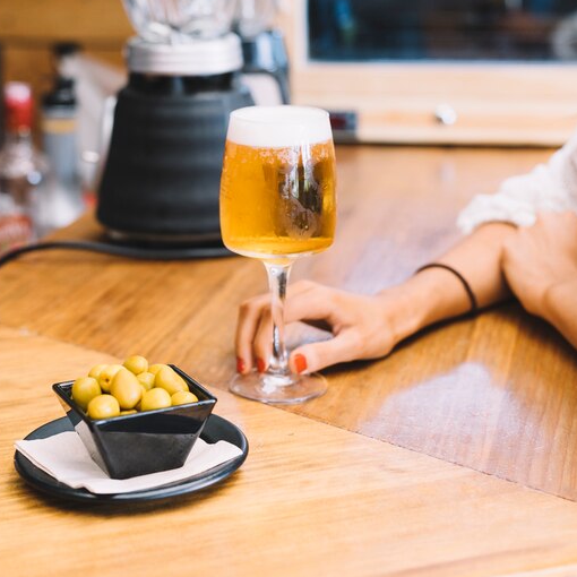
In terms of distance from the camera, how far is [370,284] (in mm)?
1351

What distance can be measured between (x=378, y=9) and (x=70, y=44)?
659mm

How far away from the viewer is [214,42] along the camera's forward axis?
1.46m

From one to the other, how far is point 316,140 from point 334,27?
1403mm

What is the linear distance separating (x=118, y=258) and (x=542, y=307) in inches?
22.8

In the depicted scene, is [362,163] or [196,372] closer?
[196,372]

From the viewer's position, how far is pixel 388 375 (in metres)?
1.08

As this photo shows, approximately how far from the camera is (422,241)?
1.54 meters

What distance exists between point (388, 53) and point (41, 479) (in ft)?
5.48

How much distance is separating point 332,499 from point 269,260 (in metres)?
0.27

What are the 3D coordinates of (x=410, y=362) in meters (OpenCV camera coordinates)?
(0.12, 0.08, 1.11)

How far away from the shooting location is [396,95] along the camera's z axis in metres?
2.28

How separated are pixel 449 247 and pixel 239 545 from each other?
834 mm

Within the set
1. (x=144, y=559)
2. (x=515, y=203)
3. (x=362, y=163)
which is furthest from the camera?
(x=362, y=163)

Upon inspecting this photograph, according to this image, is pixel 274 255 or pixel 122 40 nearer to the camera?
pixel 274 255

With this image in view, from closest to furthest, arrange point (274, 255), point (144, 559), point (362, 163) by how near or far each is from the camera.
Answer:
point (144, 559) < point (274, 255) < point (362, 163)

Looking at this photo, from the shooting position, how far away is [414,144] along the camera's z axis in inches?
86.3

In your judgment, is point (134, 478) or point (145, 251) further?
point (145, 251)

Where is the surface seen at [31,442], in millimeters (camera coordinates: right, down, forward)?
(-199, 119, 848)

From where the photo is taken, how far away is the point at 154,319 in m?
1.23

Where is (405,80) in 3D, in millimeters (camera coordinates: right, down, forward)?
(244, -433, 2272)

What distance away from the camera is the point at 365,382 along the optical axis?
1054 millimetres

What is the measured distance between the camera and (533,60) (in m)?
2.24
